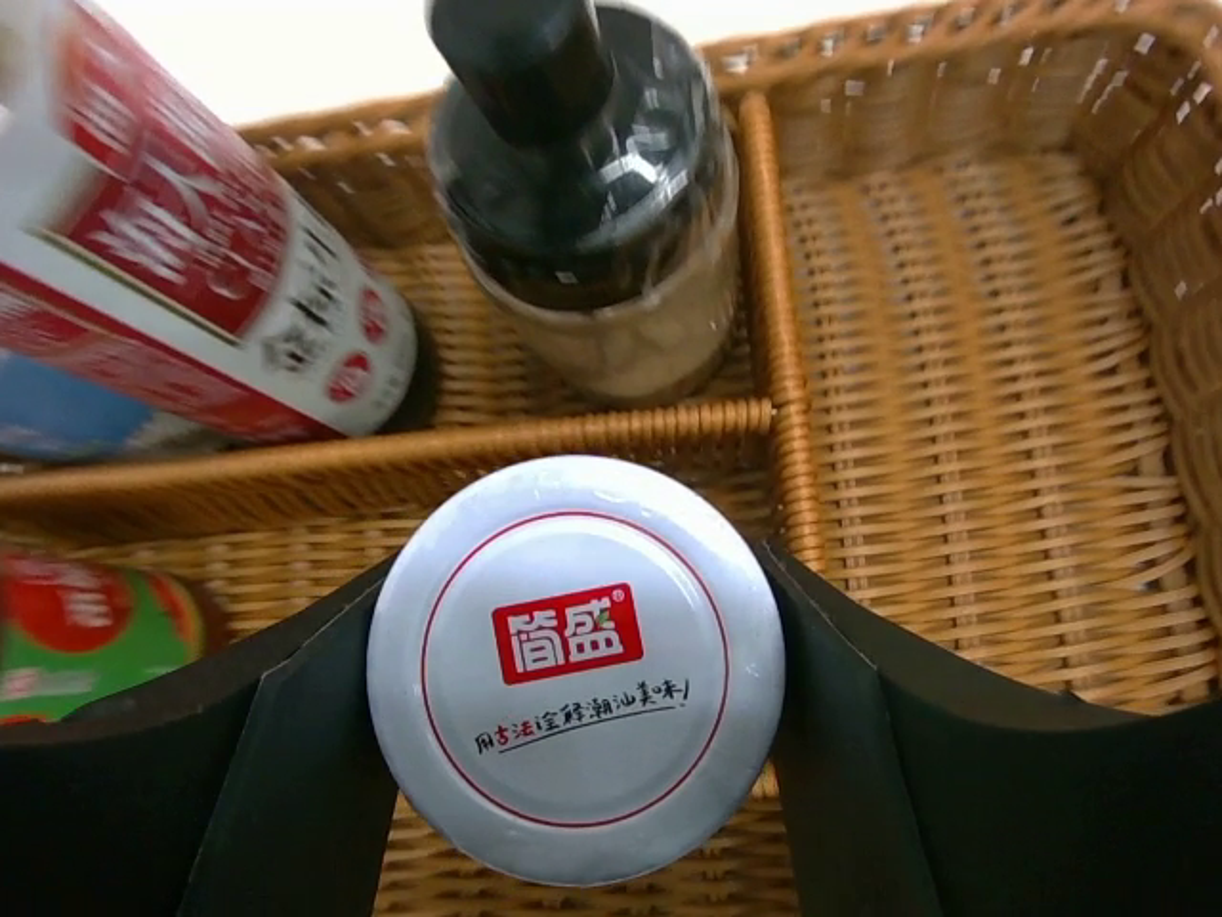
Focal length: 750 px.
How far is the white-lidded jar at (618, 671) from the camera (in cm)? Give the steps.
Real span ≈ 5.9 cm
Endpoints: (367, 671), (783, 671)
Span in pixels = 783 − 367 = 416 px
Distance = focal length × real span / span in pixels = 750 × 5.9 / 416 = 10.6 cm
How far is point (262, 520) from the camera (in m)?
0.24
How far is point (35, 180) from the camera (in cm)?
11.0
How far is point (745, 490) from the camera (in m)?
0.22
